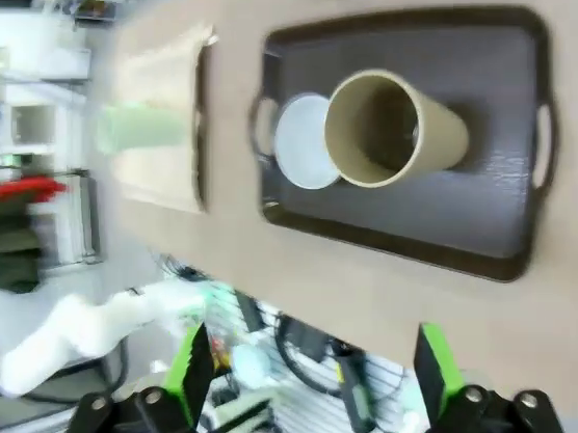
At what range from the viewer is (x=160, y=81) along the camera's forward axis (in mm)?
735

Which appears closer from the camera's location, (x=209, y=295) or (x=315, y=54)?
(x=315, y=54)

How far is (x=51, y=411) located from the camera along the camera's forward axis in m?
3.142

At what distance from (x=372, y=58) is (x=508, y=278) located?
0.300 metres

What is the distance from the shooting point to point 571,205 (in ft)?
0.983

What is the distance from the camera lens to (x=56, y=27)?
3170 mm

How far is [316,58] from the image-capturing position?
486 millimetres

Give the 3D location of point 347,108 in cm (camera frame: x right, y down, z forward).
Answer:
(4.8, -9.1, 30.4)

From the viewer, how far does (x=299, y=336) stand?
779 mm

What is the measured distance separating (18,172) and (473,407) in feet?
14.106

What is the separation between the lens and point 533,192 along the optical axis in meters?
0.325

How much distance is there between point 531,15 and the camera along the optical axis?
0.278m

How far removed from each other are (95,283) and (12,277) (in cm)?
108.9

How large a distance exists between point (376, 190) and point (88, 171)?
400.1 centimetres

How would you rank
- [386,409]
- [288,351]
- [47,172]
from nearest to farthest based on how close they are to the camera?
1. [386,409]
2. [288,351]
3. [47,172]

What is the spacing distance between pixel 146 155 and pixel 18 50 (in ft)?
11.838

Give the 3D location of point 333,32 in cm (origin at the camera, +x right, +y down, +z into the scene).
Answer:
(5.5, -24.2, 45.3)

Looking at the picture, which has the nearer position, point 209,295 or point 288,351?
point 288,351

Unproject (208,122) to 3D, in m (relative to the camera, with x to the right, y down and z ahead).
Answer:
(-0.149, -0.174, 0.670)

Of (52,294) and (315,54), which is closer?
(315,54)

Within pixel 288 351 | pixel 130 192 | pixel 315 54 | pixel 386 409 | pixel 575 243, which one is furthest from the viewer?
pixel 130 192

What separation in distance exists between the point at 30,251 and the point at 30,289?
37.9 cm

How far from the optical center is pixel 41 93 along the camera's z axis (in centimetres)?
323.6
